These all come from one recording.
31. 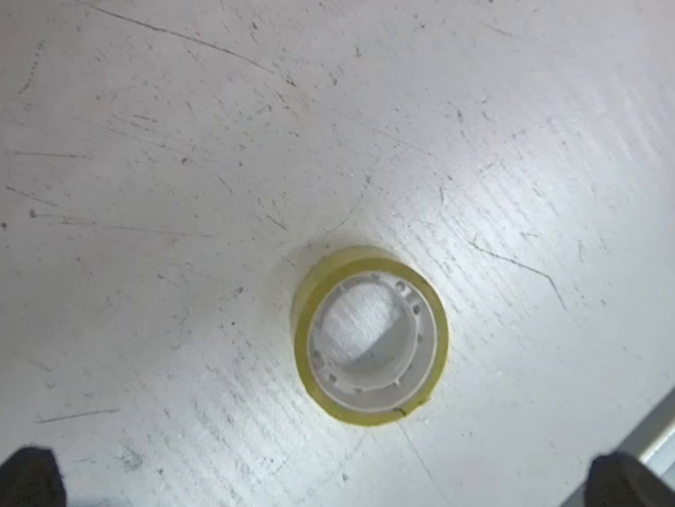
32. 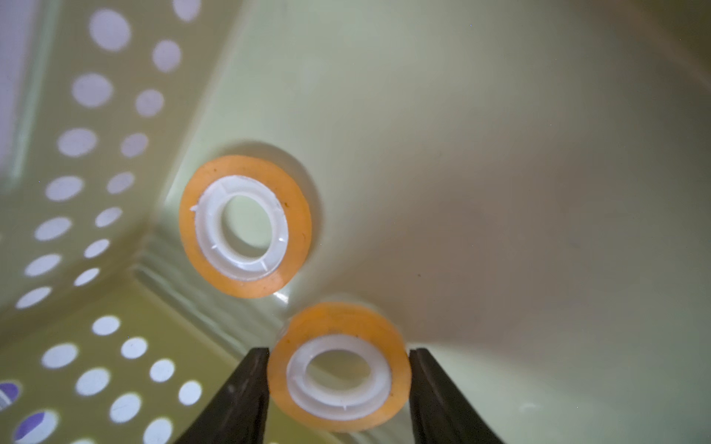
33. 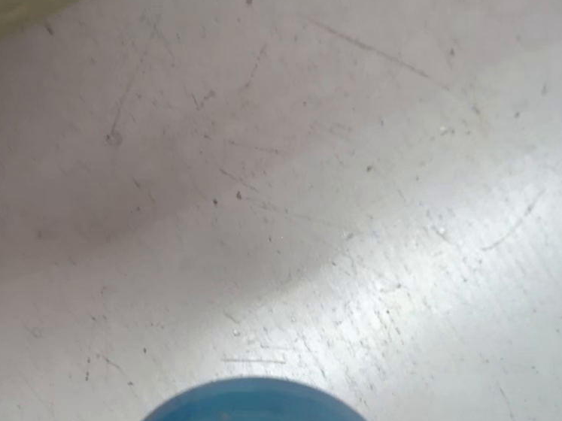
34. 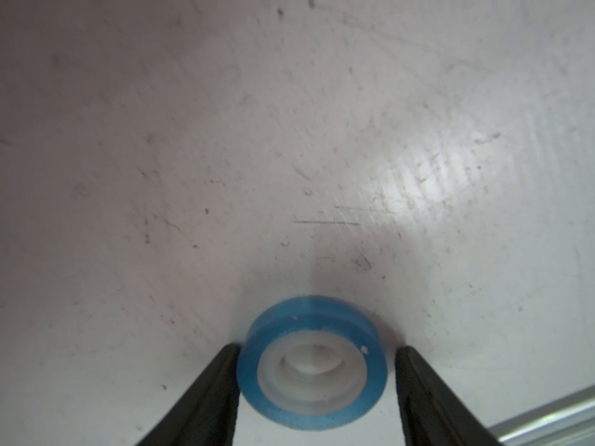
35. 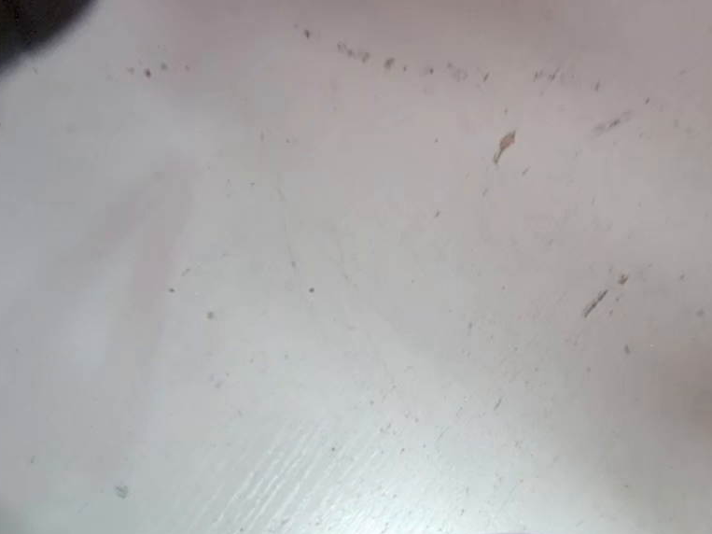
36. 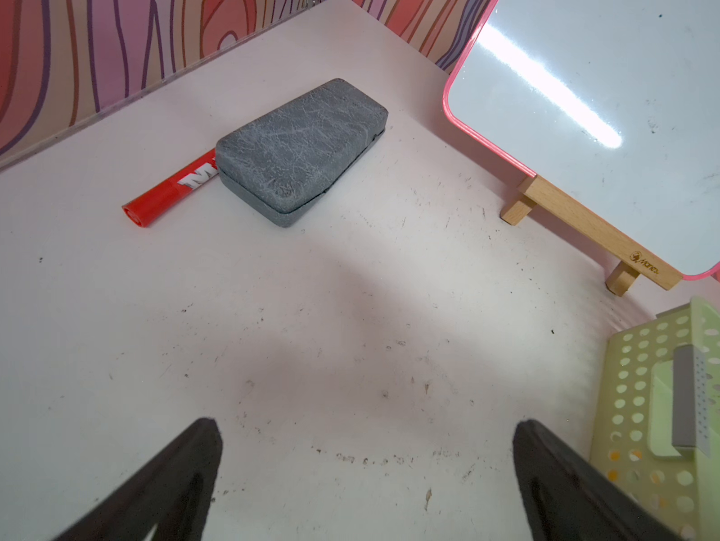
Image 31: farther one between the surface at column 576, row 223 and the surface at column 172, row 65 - the surface at column 576, row 223
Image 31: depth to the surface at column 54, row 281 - 16 cm
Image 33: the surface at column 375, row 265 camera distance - 17 cm
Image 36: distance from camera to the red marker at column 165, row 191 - 21 cm
